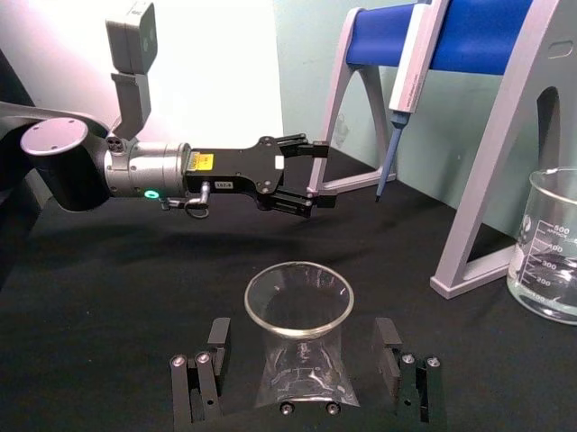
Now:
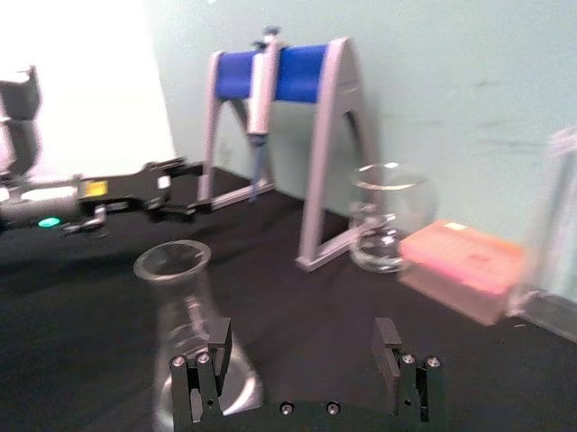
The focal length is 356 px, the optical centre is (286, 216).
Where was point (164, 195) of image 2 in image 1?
[278, 178]
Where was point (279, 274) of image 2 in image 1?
[405, 295]
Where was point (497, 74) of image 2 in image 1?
out of view
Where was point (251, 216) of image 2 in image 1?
[369, 210]
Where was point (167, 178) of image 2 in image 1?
[281, 158]
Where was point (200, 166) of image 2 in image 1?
[325, 148]
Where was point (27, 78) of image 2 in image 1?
[144, 21]
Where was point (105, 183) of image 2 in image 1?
[212, 156]
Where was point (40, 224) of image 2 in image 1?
[143, 195]
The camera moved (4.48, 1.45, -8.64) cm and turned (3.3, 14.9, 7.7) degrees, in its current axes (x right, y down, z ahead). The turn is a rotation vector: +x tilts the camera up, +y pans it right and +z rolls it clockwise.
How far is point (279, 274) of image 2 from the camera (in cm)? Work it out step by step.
Match in image 1: (405, 295)
Lens distortion: small
Without the rotation = (405, 295) rotated by (-3.3, -14.9, -7.7) degrees = (320, 302)
Shift in x = 320 - 279 = 41 px
Pixels from centre = 320 - 286 = 34 px
Depth = (focal length * move right - pixels from centre * move ahead) / shift = (356 * 4.48 - 34 * (-8.64)) / 41 = (1594.88 - (-293.76)) / 41 = 1888.64 / 41 = 46.1 cm
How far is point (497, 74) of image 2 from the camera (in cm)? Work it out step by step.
Match in image 1: out of view, so can't triangulate
Estimated depth ≈ 36.2 cm
